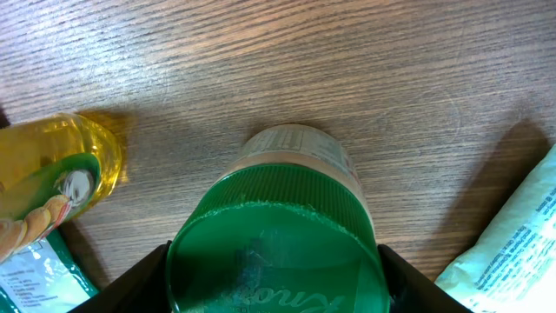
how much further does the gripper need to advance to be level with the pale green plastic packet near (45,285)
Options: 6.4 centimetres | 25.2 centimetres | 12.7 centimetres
6.4 centimetres
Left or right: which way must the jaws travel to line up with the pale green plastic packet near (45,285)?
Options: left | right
left
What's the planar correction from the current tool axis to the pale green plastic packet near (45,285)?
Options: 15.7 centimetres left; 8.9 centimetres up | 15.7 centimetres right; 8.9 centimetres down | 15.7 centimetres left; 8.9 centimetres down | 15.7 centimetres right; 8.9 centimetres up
15.7 centimetres left; 8.9 centimetres down
